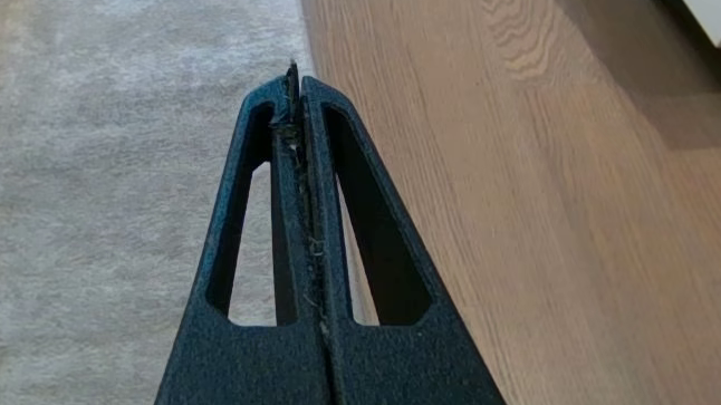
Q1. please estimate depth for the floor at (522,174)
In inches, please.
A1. 37.7 inches

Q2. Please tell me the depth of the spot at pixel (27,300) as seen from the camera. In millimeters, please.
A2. 782 millimeters

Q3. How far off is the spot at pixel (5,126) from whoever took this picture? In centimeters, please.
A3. 90.5 centimeters

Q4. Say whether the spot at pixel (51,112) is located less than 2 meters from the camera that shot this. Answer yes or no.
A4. yes

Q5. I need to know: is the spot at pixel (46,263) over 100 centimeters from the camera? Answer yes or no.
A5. no

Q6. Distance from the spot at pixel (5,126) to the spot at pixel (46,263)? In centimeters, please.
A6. 22.7 centimeters

